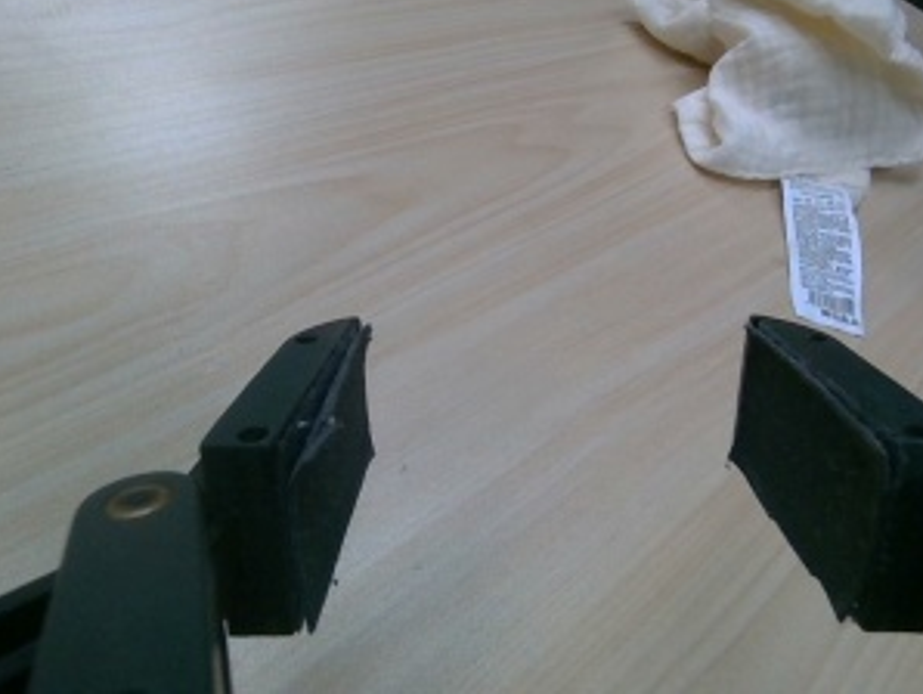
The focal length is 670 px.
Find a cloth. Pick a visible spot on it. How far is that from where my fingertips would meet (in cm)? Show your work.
Where the fingertips would meet: pixel (547, 367), depth ≈ 11.4 cm
Cloth: pixel (803, 66), depth ≈ 31.1 cm
Forward = object depth − fingertip depth = 31.1 − 11.4 = 19.7 cm
Right of the fingertips ≈ 13.6 cm
Down from the fingertips ≈ -12.7 cm
Distance = √(forward² + right² + down²) = √(19.7² + 13.6² + (-12.7)²) = 27.1 cm
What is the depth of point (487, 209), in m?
0.241
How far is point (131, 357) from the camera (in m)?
0.171
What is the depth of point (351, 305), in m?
0.199
